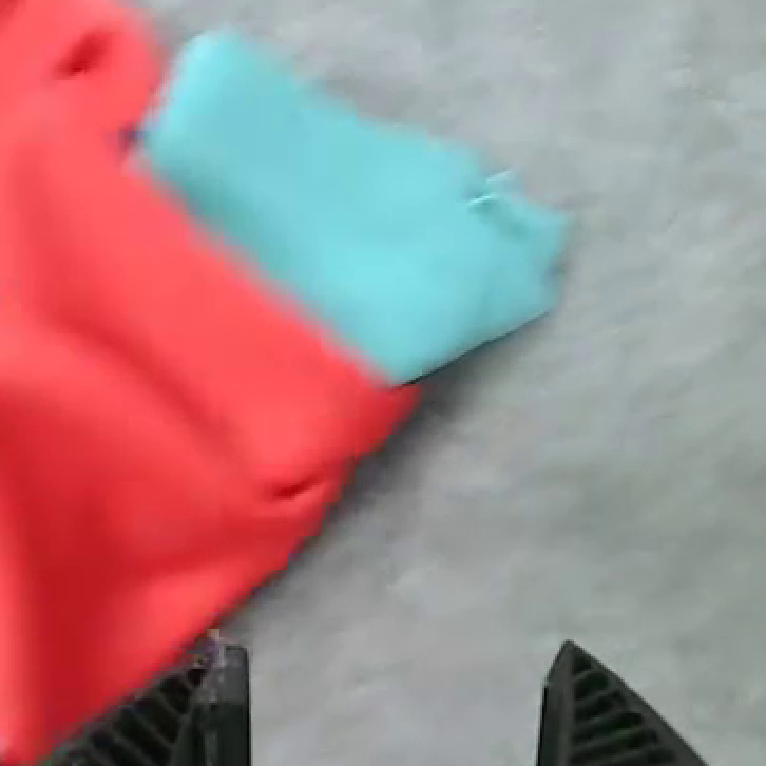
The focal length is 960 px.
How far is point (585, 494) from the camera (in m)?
0.261
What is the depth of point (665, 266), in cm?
25.6
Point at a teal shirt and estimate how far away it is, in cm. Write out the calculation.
Location: (364, 224)
Edges: (274, 289), (406, 129)
Size in the image = sqrt((406 - 274)^2 + (289 - 129)^2) = 207 px
Physical size: about 5.3 cm
Distance = focal length * physical size / size in the image = 960 * 5.3 / 207 = 24.6 cm
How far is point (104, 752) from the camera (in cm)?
10.1
